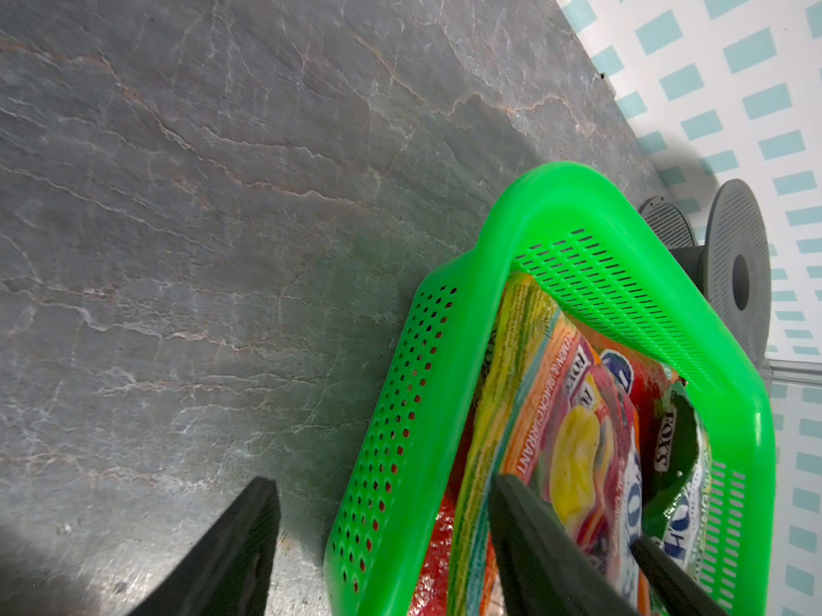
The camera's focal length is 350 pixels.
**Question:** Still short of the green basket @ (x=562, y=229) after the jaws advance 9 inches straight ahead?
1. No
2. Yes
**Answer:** 1. No

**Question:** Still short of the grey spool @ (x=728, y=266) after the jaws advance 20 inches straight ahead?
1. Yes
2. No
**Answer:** 2. No

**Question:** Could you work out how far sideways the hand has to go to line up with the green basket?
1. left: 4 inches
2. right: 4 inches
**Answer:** 2. right: 4 inches

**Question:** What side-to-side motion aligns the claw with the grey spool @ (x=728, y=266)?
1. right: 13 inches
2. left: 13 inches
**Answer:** 1. right: 13 inches

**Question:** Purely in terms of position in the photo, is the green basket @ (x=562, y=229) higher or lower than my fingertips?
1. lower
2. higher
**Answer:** 2. higher

